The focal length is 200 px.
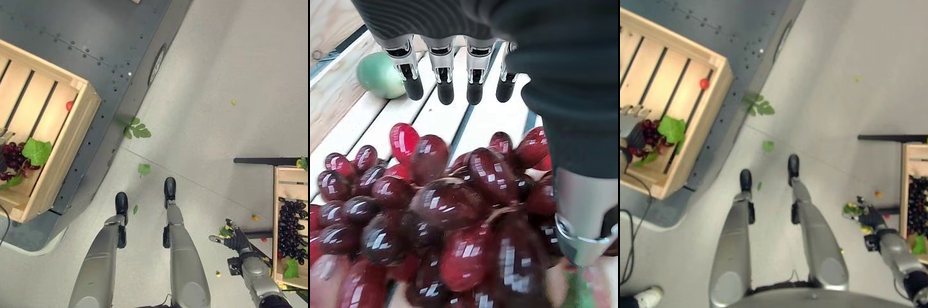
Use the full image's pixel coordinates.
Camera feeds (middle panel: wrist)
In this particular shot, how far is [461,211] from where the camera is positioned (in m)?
0.09

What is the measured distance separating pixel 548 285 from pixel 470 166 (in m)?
0.07

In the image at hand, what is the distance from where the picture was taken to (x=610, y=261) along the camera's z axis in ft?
0.40

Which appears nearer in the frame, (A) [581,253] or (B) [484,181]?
(A) [581,253]

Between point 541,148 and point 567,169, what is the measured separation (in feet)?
0.20

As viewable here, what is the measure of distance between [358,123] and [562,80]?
301mm

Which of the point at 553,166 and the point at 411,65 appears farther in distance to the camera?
the point at 411,65

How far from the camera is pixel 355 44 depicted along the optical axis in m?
0.33

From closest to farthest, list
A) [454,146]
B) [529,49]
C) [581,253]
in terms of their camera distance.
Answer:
[529,49]
[581,253]
[454,146]

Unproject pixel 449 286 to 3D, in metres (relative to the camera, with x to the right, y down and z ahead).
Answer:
(-0.006, 0.056, 0.082)

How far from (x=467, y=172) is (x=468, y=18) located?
0.221 feet

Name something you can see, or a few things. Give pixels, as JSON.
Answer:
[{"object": "grapes", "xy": [434, 219]}]

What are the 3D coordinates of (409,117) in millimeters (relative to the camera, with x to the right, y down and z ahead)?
(-73, -48, 273)

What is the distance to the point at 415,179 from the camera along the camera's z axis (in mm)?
112

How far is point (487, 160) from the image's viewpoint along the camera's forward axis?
0.10 metres

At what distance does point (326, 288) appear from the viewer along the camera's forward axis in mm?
97

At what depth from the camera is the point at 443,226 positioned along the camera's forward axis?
0.09 meters

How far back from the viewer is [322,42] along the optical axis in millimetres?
289
